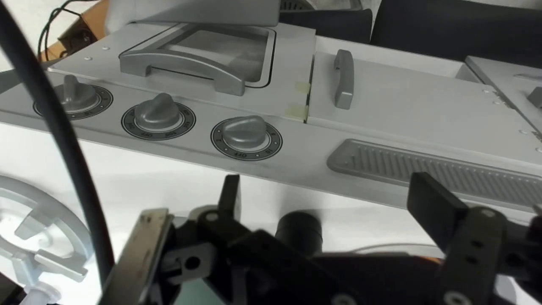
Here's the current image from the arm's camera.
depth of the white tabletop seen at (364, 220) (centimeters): 22
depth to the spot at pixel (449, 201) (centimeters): 13
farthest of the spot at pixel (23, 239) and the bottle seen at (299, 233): spot at pixel (23, 239)
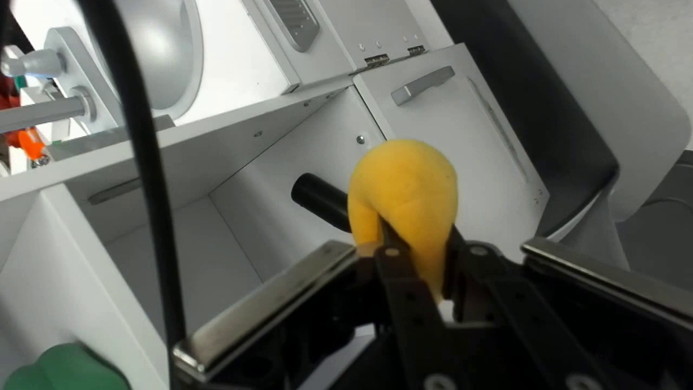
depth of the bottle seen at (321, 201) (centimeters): 39
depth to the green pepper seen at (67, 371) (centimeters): 19
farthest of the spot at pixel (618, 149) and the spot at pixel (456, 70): spot at pixel (456, 70)
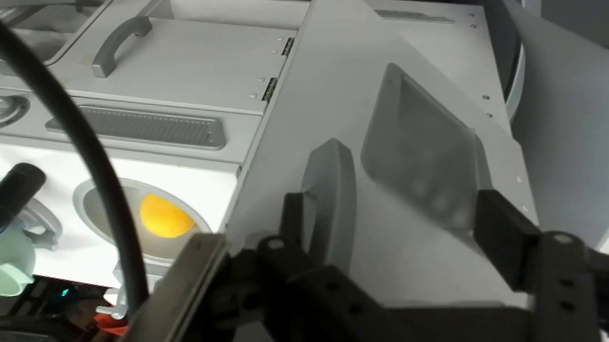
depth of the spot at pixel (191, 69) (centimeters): 49
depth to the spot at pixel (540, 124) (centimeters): 44
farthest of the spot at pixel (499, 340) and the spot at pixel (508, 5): spot at pixel (508, 5)
